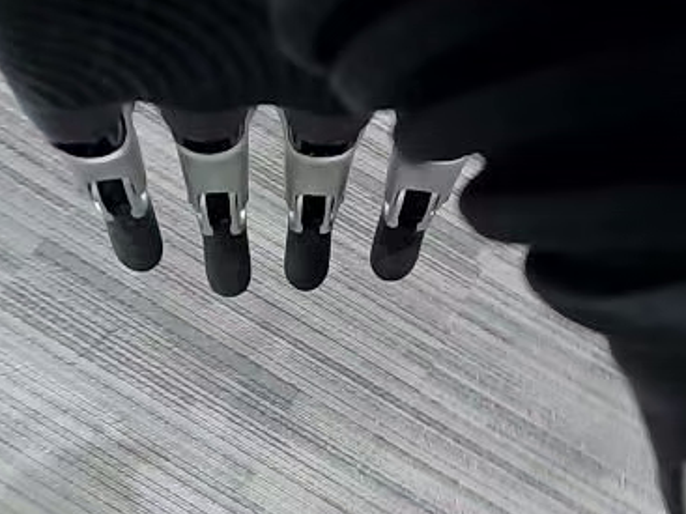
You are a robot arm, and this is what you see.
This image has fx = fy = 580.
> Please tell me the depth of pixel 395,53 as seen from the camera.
6.8 cm
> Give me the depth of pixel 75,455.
50.8 cm
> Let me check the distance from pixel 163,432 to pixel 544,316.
43.4 cm
